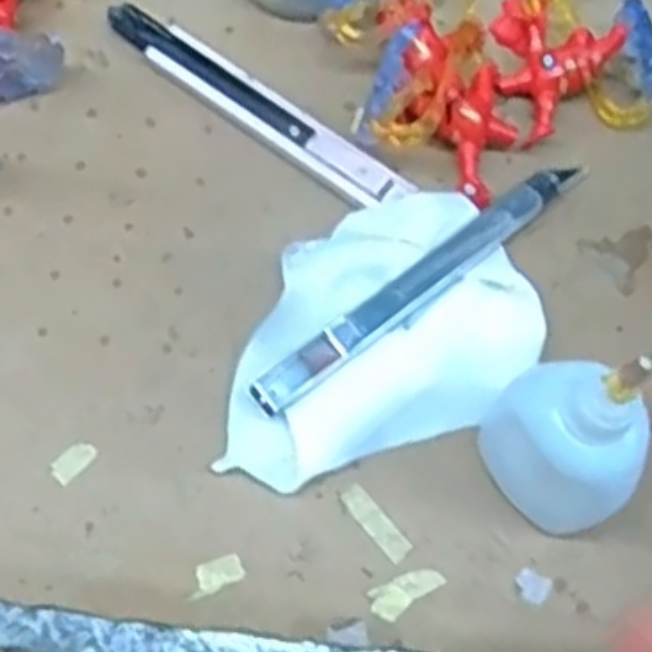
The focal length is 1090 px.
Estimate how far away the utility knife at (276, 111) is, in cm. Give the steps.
Edges: (108, 9), (389, 199)
Real size parallel to the image plane ≈ 11.3 cm
Size in pixels = sqrt((389 - 108)^2 + (199 - 9)^2) = 339 px
Depth = focal length * real size / size in pixels = 1090 * 11.3 / 339 = 36.3 cm
